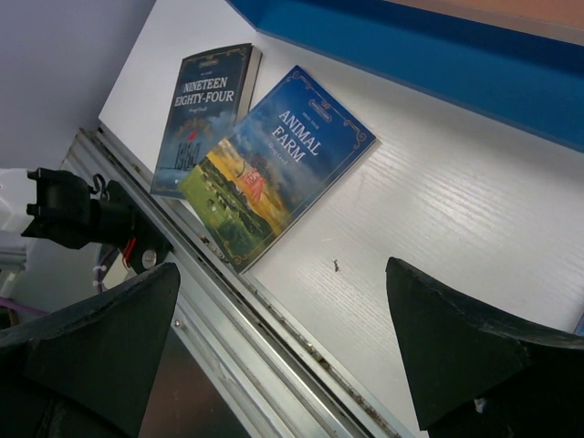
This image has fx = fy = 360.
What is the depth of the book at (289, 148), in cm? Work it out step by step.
Physical span ≈ 20.4 cm
Opposite edges: (208, 230), (337, 102)
Apparent span = √((337 − 208)² + (230 − 102)²) = 182 px
Distance = focal length × physical span ÷ apparent span = 360 × 20.4 ÷ 182 = 40.4 cm
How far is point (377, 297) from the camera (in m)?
0.330
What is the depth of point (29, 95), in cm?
61.4
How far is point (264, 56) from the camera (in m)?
0.460
